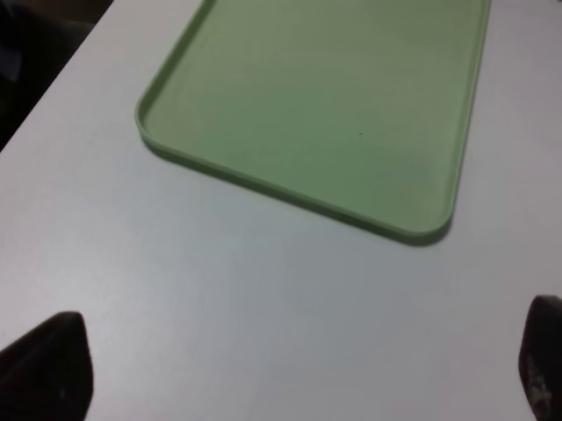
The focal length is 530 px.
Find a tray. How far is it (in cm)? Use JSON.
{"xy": [335, 96], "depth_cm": 46.4}
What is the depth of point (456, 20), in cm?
53.5
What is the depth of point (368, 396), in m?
0.342
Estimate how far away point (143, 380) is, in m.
0.331
